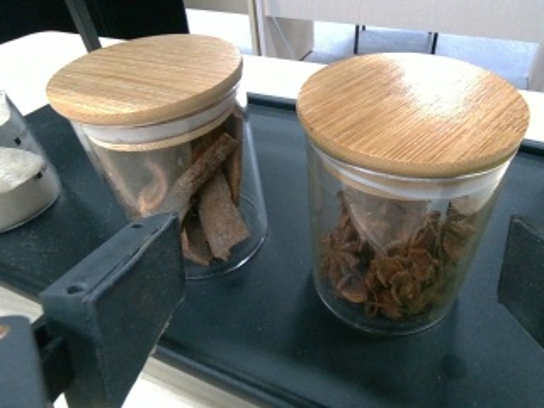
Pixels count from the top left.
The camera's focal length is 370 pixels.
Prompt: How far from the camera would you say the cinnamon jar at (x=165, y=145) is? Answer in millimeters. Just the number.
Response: 126

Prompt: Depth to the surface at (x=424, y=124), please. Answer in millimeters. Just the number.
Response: 98

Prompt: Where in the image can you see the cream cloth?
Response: no cream cloth in view

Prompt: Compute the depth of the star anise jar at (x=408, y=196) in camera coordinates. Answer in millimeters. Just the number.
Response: 96

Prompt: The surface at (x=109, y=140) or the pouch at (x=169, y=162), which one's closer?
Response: no pouch in this image

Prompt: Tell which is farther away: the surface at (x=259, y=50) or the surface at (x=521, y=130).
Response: surface at (x=259, y=50)

